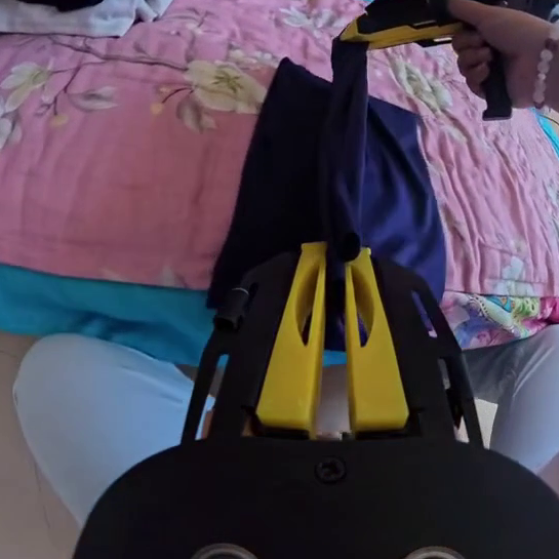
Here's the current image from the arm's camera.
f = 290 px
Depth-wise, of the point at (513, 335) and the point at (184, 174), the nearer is the point at (184, 174).
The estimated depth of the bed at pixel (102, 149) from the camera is 21.4 cm.
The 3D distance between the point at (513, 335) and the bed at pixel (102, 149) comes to 59.4 cm.
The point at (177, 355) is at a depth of 24.6 cm.
